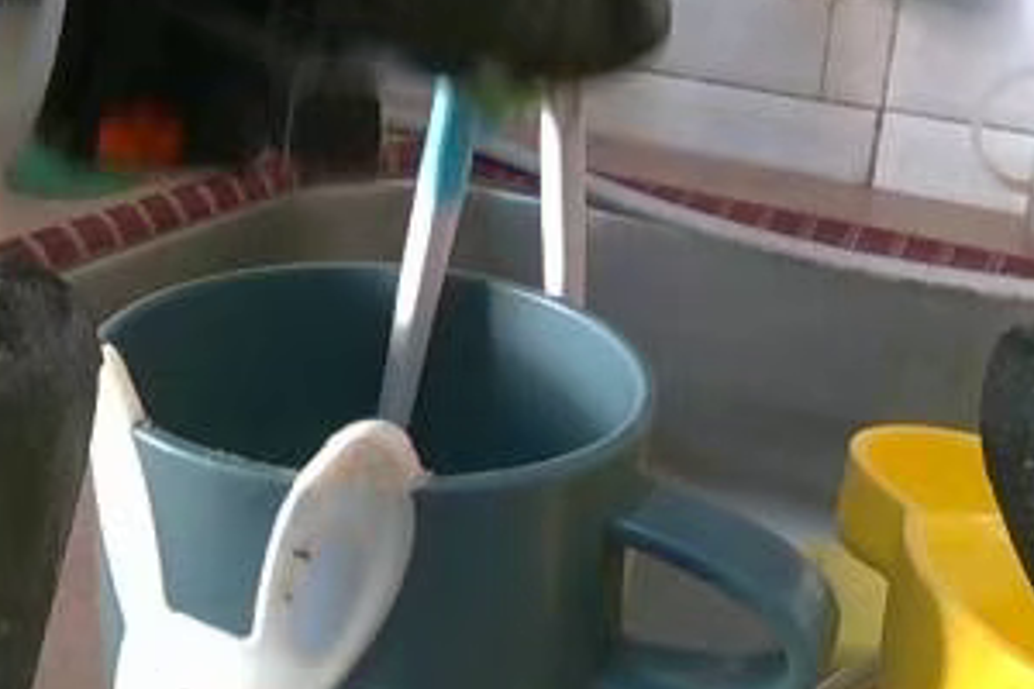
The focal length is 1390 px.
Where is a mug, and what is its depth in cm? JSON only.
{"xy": [373, 663], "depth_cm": 17.5}
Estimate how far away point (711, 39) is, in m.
0.680
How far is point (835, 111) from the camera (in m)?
0.655
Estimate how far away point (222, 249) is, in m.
0.613
